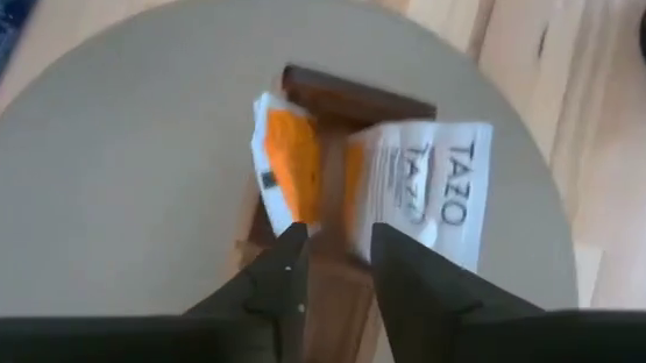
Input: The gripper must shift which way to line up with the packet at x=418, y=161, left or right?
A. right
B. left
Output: A
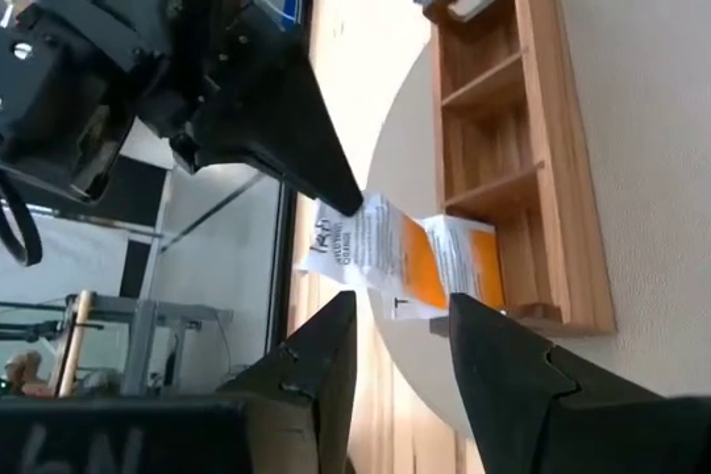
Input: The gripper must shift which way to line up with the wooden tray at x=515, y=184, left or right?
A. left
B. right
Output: B
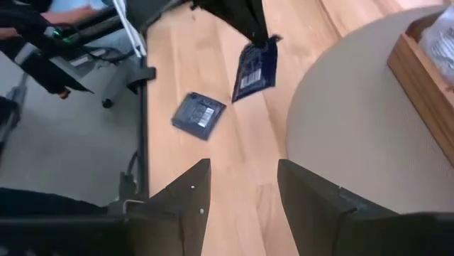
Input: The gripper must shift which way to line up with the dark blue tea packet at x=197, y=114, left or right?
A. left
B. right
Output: A
